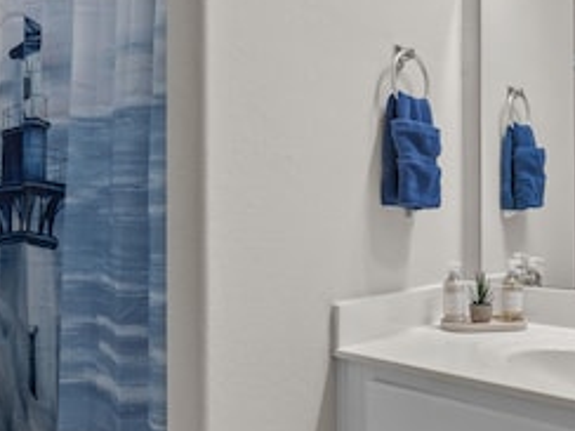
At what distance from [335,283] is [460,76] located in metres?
0.78

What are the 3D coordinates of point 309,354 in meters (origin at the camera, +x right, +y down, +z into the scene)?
(0.06, 0.29, 1.33)

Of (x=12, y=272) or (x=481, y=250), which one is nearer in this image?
(x=481, y=250)

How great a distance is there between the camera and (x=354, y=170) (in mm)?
1428

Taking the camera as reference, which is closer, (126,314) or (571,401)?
(571,401)

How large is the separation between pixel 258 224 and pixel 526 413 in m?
0.60

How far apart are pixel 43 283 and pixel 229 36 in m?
1.14

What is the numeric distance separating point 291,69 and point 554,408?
2.67ft

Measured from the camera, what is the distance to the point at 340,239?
4.58 ft

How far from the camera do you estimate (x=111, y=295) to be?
1619 mm

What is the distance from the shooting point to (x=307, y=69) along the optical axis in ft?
4.35

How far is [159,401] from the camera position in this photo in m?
1.46

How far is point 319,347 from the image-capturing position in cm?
135

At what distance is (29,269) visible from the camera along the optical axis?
2.04 m

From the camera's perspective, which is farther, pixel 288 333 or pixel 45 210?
pixel 45 210

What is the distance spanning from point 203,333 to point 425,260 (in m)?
0.70

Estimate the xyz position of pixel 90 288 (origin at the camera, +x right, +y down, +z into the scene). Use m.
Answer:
(-0.50, 0.19, 1.72)

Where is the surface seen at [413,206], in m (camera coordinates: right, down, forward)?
(0.31, -0.02, 1.46)

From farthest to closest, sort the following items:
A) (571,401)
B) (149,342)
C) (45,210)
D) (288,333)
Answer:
(45,210), (149,342), (288,333), (571,401)

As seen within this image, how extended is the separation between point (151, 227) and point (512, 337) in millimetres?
880

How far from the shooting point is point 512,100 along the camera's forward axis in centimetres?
168

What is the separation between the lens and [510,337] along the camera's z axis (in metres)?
1.45

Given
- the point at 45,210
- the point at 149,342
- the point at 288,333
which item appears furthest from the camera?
the point at 45,210
